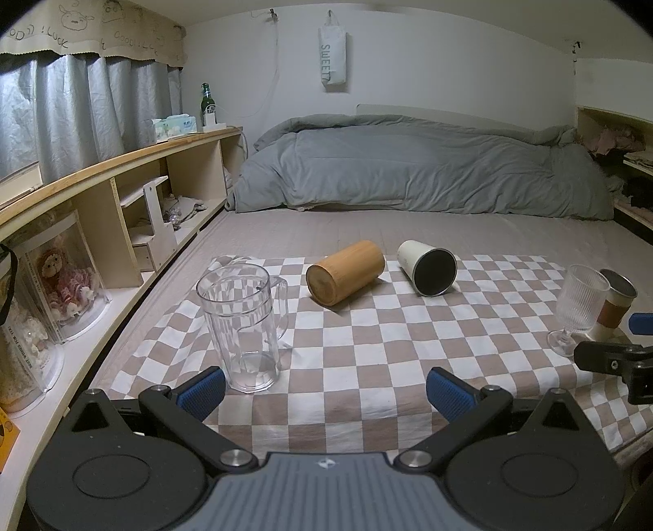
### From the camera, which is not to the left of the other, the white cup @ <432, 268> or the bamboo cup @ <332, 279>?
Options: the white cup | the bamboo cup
the white cup

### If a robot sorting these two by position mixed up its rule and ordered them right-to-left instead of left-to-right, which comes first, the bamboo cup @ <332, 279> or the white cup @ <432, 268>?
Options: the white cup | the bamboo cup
the white cup

